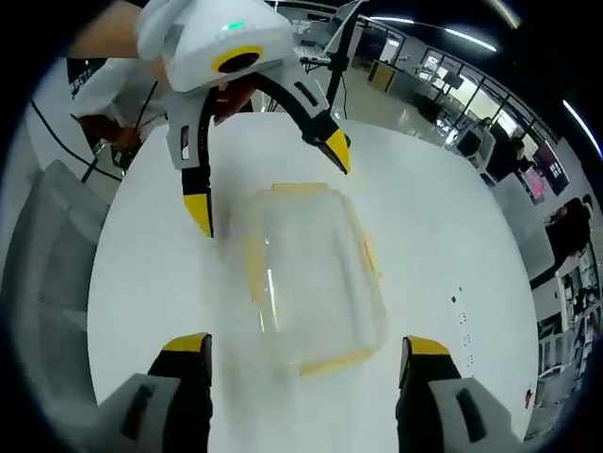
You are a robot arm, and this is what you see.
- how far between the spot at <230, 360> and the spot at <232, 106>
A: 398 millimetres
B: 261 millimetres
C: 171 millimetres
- B
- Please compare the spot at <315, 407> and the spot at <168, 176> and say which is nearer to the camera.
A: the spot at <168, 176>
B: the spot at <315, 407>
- B
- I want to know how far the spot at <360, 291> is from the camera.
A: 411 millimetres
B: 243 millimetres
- B
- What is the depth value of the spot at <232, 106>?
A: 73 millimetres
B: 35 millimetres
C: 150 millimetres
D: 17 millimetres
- C
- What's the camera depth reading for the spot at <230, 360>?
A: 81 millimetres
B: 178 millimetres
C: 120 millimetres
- B
